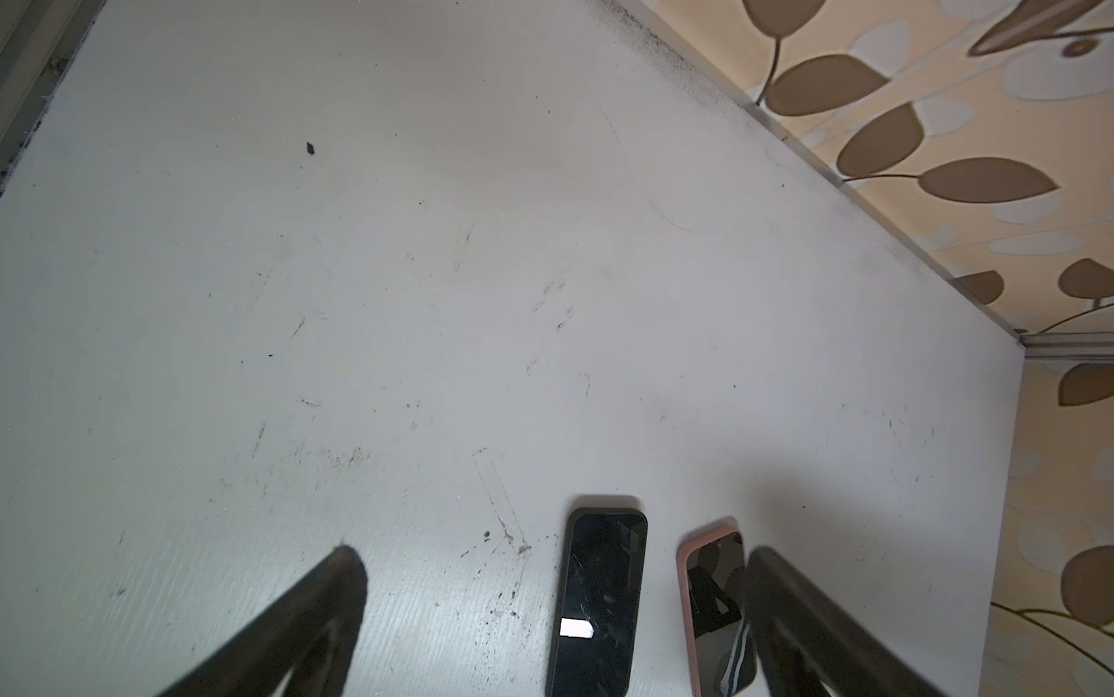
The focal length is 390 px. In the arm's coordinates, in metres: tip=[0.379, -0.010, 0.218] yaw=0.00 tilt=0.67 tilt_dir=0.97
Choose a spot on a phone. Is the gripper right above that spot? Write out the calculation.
Phone: pixel (605, 533)
Spot straight below the gripper: (435, 444)
Gap right in the image ≈ 0.137 m
Gap up in the image ≈ -0.076 m
Image right, in the arm's axes = (cos(yaw), sin(yaw)) = (cos(0.00), sin(0.00)) = (1.000, 0.000)
Image up, in the arm's axes = (-sin(yaw), cos(yaw)) = (0.000, 1.000)
Move = gap right × image right + gap up × image up = 0.137 × (1.000, 0.000) + (-0.076) × (0.000, 1.000) = (0.137, -0.076) m
Target = tip + move = (0.379, -0.010) + (0.137, -0.076) = (0.516, -0.086) m
Length of the move = √(0.137² + (-0.076)²) = 0.157 m
Lined up (within 0.02 m)? 0.157 ≥ 0.02, so no
